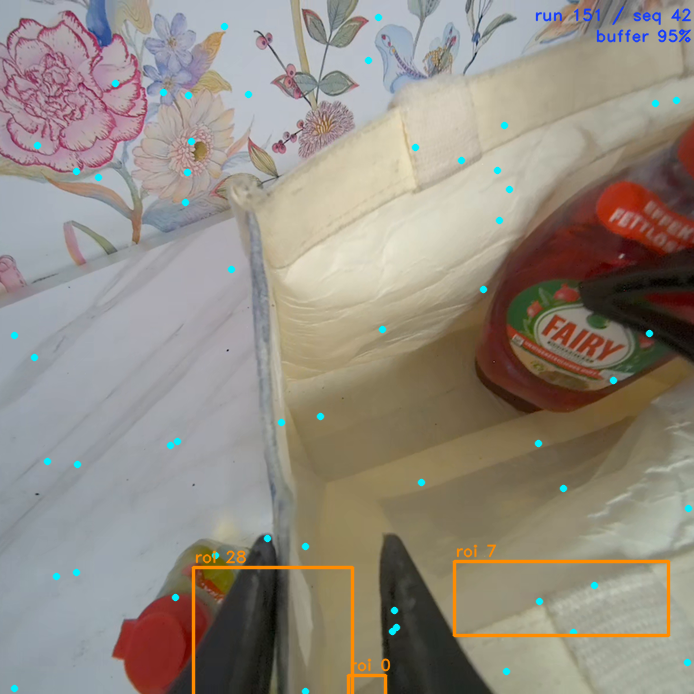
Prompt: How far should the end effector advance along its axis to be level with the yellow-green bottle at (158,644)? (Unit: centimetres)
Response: 1.2 centimeters.

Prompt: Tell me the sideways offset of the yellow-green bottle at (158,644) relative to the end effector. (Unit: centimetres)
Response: Left 5.9 centimeters.

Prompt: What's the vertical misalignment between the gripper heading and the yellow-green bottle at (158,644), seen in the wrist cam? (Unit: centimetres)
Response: Down 5.9 centimeters.

